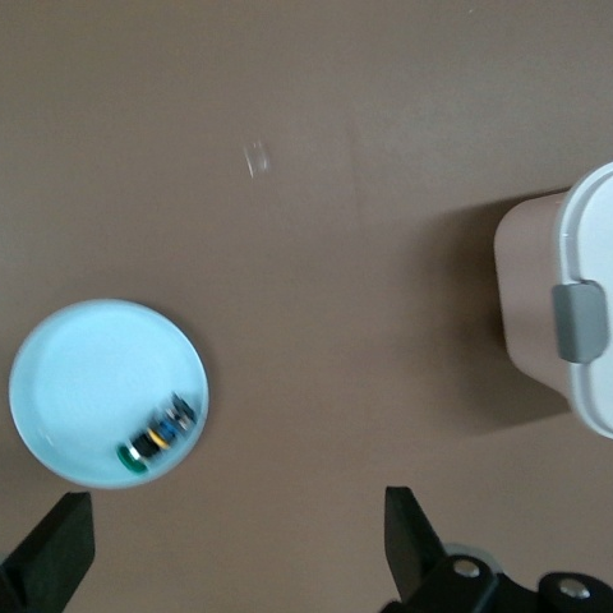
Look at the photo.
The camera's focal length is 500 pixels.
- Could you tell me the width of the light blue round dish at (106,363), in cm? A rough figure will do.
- ~19 centimetres
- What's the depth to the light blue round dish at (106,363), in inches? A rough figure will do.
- ~19 inches
